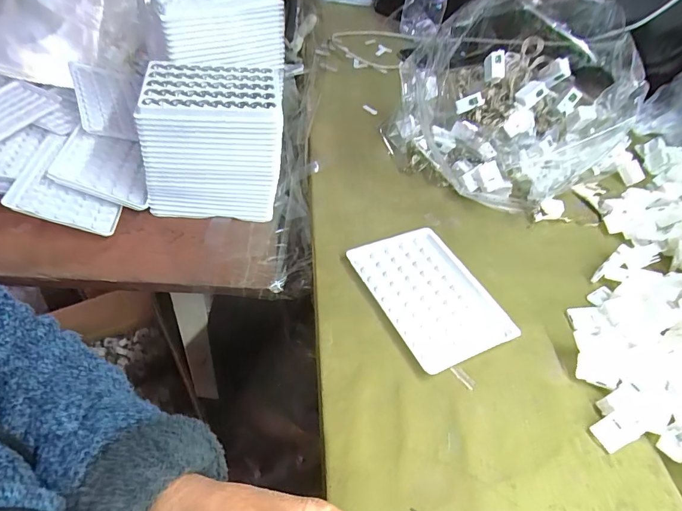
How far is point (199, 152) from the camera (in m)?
0.38
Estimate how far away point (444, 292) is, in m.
0.35
